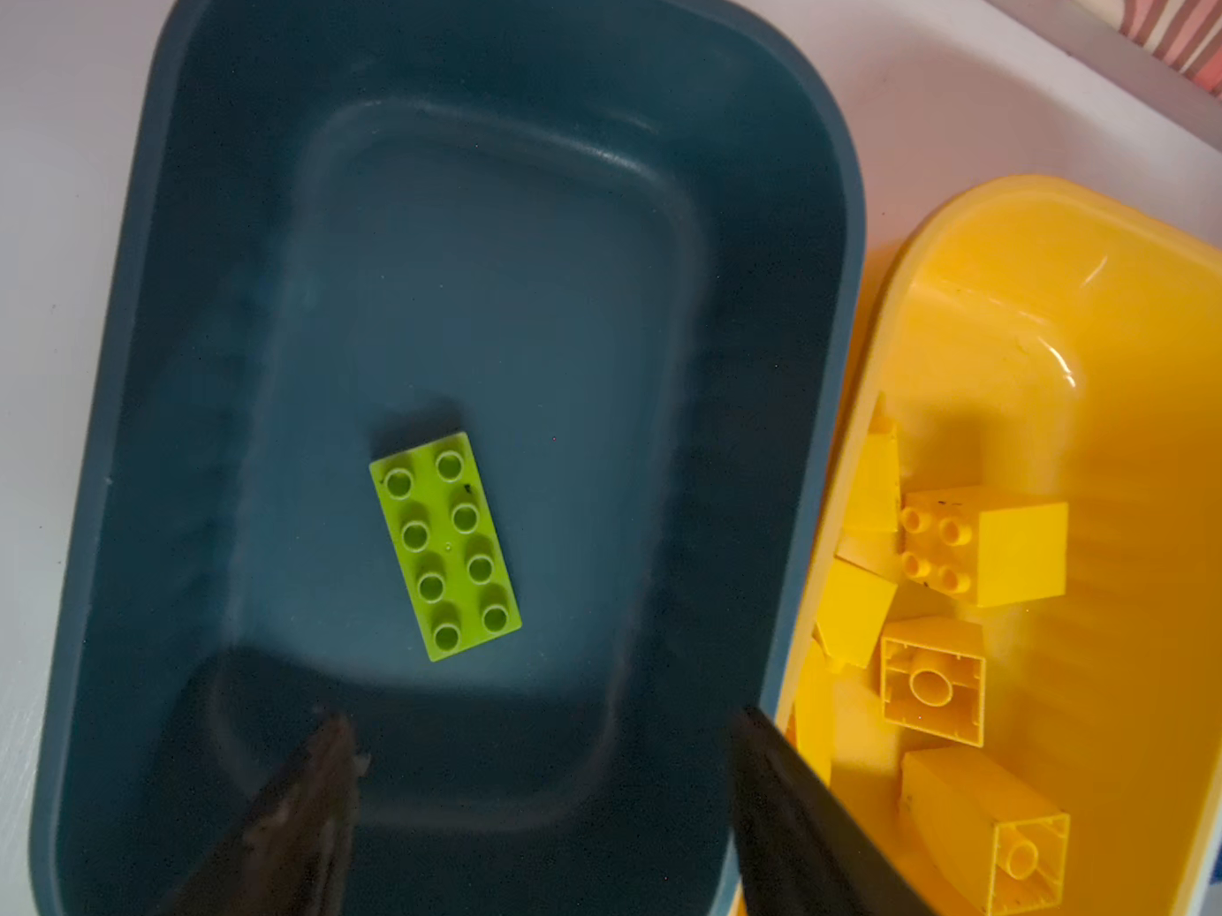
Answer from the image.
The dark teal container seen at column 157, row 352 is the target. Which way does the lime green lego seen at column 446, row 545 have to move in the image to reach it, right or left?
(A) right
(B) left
B
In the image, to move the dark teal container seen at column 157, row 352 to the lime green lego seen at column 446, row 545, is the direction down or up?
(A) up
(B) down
B
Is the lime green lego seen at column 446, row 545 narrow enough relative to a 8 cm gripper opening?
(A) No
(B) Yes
B
